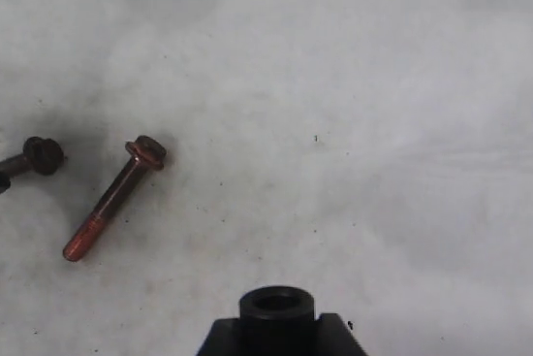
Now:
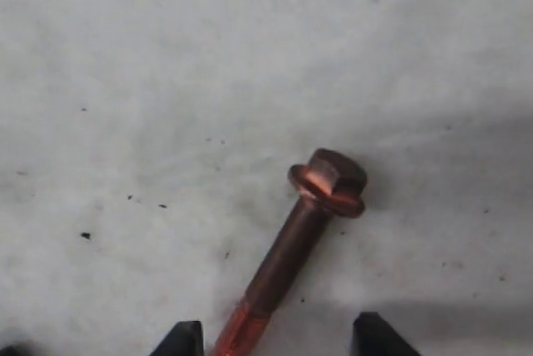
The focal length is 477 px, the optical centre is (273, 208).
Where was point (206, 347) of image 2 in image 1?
on the gripper
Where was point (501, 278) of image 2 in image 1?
[220, 209]
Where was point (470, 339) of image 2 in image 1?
[202, 242]
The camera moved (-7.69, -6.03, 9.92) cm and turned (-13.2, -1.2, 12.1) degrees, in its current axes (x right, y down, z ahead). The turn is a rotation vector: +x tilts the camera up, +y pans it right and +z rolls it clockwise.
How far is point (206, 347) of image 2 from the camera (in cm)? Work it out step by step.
Same point in image 1: it moves with the camera, so can't triangulate
Depth by eye ≈ 10.0 cm
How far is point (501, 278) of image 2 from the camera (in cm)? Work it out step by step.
Same point in image 1: (220, 209)
Lens distortion: small
Without the rotation = (220, 209) rotated by (13.2, 1.2, -12.1) degrees = (219, 109)
Parallax in x = 219 - 501 = -282 px
Pixels from centre = 219 - 273 = -54 px
Depth = (focal length * move right - pixels from centre * move ahead) / parallax = (477 * (-7.69) - (-54) * 9.92) / (-282) = (-3668.13 - (-535.68)) / (-282) = -3132.45 / (-282) = 11.1 cm
